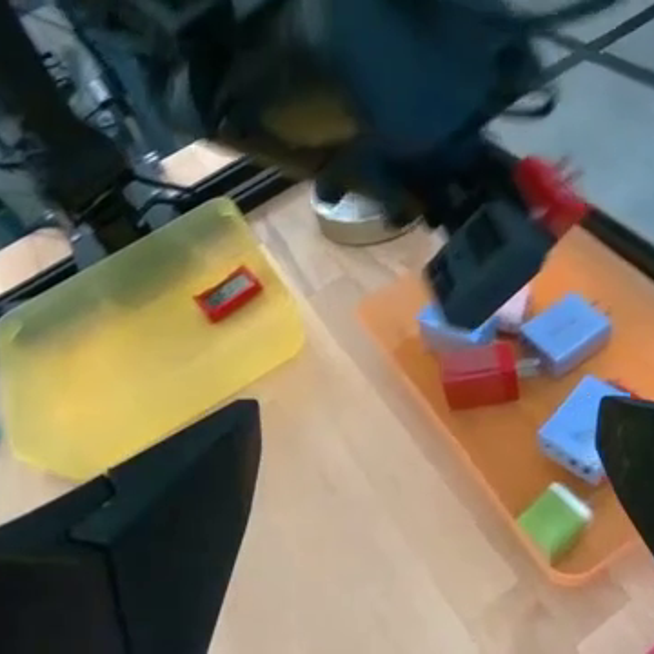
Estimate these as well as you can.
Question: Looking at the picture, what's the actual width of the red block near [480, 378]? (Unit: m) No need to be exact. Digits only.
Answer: 0.06

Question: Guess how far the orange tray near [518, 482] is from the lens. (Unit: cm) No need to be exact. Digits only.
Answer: 42

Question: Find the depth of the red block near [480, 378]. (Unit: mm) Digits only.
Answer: 433

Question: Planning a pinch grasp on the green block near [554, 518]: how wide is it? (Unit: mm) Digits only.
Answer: 42

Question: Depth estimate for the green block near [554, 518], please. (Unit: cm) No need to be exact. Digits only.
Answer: 37

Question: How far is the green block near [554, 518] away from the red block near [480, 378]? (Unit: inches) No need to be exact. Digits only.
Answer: 4

